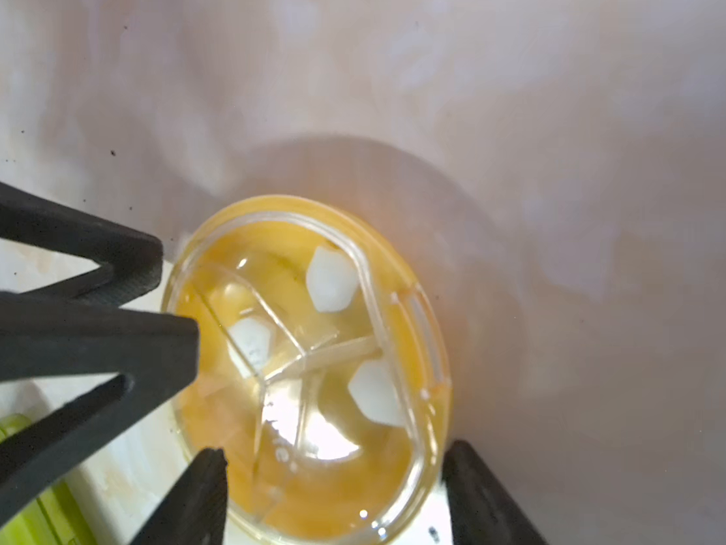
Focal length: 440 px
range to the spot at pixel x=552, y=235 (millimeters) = 90
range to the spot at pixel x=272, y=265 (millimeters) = 108
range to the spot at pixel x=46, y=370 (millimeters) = 77
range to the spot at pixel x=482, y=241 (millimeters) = 96
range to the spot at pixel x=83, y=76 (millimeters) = 143
